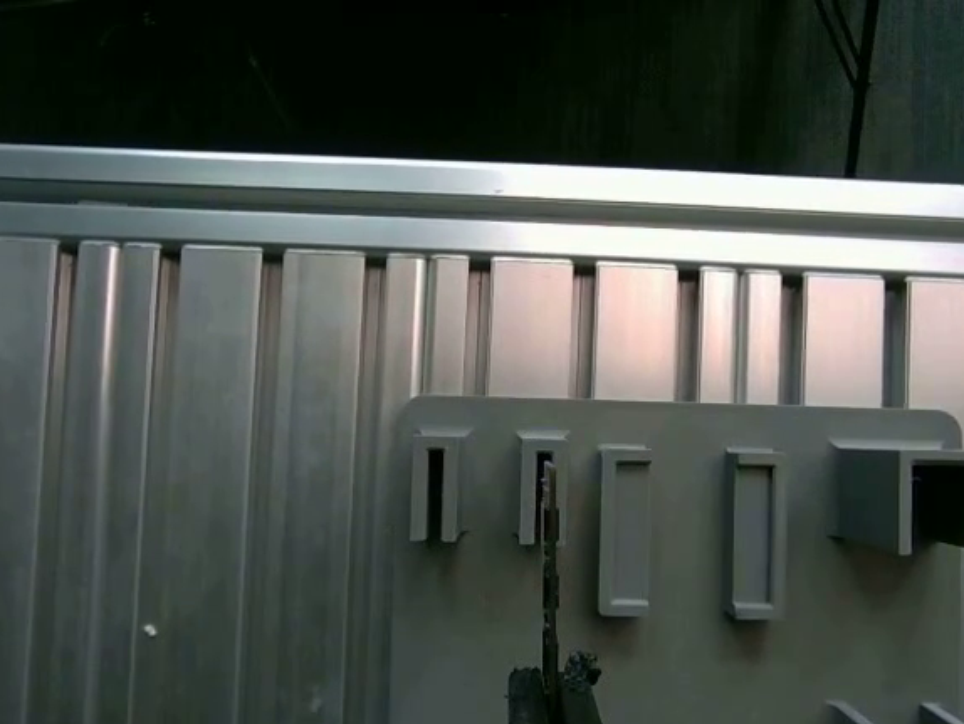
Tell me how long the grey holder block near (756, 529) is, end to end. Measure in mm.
59 mm
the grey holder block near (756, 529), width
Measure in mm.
20 mm
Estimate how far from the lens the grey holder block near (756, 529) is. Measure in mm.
234 mm
